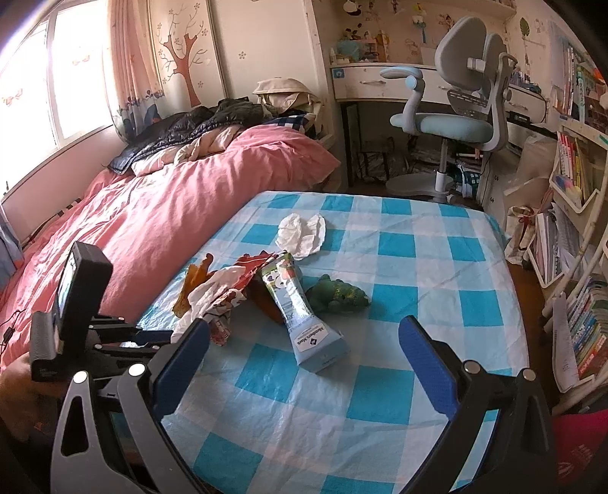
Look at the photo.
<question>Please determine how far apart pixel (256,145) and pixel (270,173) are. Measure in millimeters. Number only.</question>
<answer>247</answer>
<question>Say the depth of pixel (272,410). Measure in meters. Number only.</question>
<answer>0.178</answer>
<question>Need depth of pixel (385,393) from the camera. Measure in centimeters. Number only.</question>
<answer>17.4</answer>
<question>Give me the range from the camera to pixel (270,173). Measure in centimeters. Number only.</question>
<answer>59.7</answer>
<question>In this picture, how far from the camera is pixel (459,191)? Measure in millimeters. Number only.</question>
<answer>1222</answer>
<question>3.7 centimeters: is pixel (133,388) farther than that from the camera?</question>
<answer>yes</answer>
